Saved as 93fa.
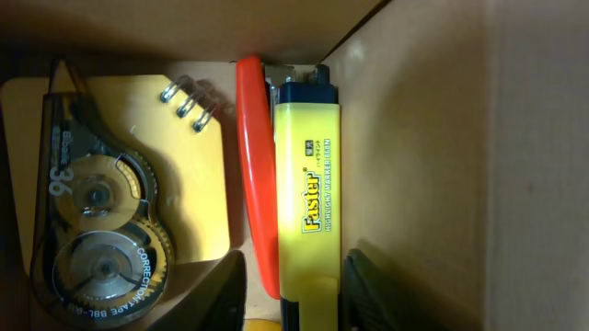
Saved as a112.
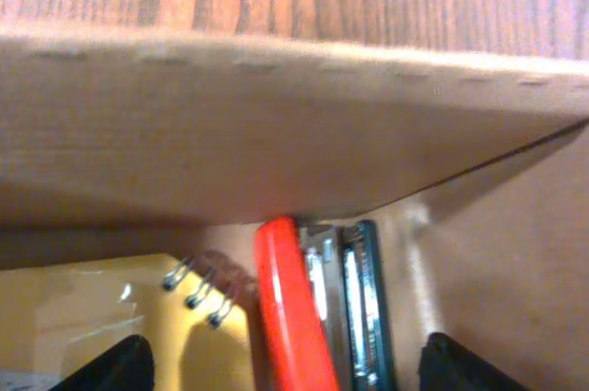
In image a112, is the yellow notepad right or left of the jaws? left
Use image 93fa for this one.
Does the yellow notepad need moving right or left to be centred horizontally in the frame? right
